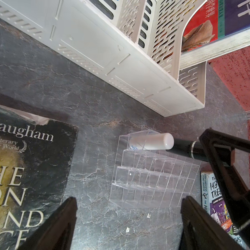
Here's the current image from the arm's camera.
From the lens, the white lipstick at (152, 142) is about 17.7 cm away.
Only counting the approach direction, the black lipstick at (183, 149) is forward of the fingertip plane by 7.7 cm.
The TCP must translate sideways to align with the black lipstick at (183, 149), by 6.6 cm right.
